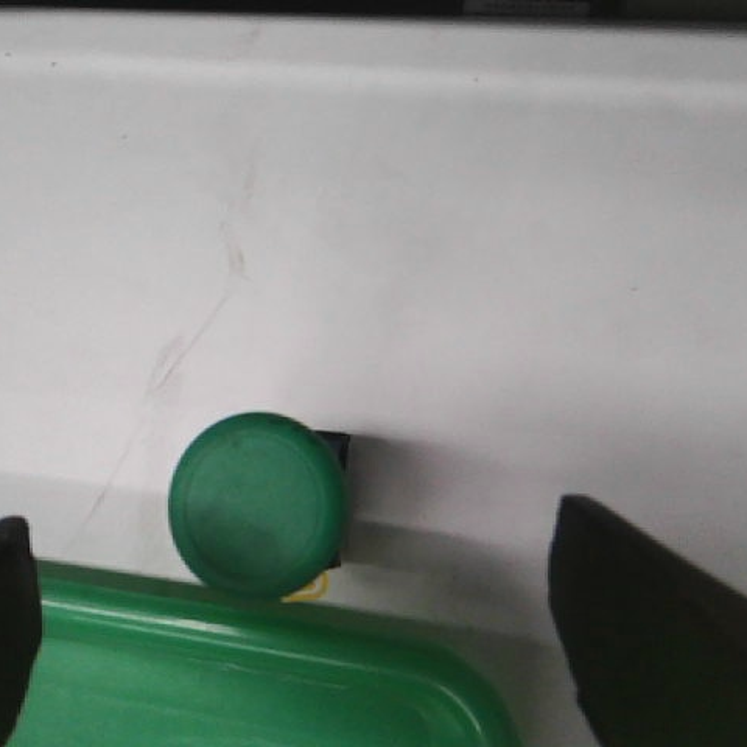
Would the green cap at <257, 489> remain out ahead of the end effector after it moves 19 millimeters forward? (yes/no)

yes

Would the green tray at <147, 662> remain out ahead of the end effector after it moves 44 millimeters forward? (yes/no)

yes

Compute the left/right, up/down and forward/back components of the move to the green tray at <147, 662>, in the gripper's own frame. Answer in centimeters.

left: 4.6 centimeters, then down: 9.8 centimeters, then forward: 8.8 centimeters

